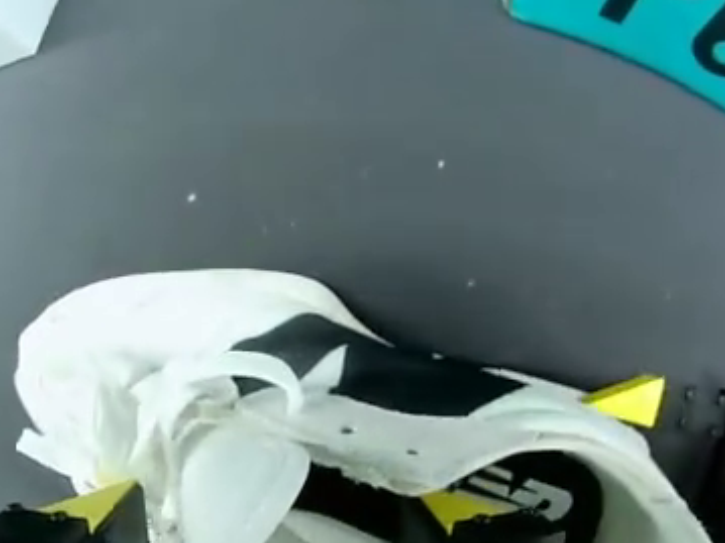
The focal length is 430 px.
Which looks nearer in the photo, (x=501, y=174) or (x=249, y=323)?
(x=249, y=323)

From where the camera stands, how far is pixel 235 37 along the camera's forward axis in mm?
211

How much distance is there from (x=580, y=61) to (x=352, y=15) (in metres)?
0.131

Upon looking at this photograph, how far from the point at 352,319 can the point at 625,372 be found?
5.63 inches

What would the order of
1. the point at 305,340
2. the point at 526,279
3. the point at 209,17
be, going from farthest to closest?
the point at 209,17
the point at 526,279
the point at 305,340

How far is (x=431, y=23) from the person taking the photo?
0.680 feet

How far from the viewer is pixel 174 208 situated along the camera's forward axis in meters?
0.201

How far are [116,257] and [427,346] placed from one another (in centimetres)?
16.5

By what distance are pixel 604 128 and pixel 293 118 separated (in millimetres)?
167

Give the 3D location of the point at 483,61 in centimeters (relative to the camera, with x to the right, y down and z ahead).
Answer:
(6.9, -11.2, 20.4)

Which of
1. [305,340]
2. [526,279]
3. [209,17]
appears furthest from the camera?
[209,17]

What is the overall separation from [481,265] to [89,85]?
25.3 cm

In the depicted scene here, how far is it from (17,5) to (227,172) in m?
0.228

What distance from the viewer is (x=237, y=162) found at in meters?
0.202

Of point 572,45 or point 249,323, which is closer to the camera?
point 249,323

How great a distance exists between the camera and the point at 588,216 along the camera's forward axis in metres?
0.193

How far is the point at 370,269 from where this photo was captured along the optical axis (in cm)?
19.4

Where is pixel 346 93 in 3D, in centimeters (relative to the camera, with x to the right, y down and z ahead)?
(-0.5, -9.0, 20.4)

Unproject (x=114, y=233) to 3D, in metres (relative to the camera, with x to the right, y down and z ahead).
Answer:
(-0.132, -0.024, 0.202)

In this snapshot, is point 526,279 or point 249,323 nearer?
point 249,323

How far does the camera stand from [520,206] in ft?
0.638

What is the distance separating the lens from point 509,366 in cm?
18.7

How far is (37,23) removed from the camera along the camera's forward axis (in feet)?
0.700
